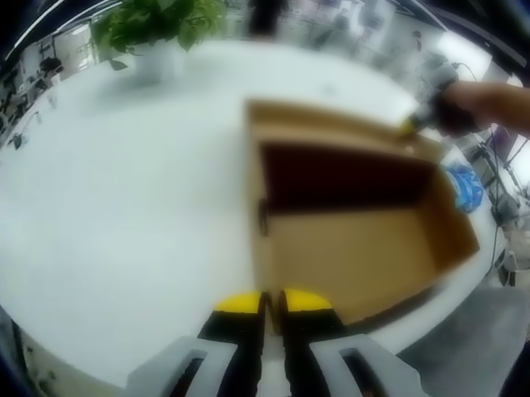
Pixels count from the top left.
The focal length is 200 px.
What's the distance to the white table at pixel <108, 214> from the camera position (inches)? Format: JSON {"estimate_in": 7.8}
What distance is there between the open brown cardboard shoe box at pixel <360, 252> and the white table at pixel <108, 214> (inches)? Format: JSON {"estimate_in": 12.5}
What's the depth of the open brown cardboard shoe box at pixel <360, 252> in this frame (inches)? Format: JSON {"estimate_in": 7.9}
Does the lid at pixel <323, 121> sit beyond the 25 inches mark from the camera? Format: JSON {"estimate": false}
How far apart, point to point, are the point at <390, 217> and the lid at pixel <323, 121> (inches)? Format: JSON {"estimate_in": 7.5}
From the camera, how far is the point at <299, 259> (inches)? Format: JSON {"estimate_in": 7.5}
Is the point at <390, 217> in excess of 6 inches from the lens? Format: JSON {"estimate": true}
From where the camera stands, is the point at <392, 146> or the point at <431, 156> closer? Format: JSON {"estimate": "point at <431, 156>"}
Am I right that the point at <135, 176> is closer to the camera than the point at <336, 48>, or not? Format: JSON {"estimate": true}
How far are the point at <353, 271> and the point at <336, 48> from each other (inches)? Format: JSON {"estimate_in": 111.8}
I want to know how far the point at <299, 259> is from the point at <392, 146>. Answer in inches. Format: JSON {"estimate_in": 11.6}
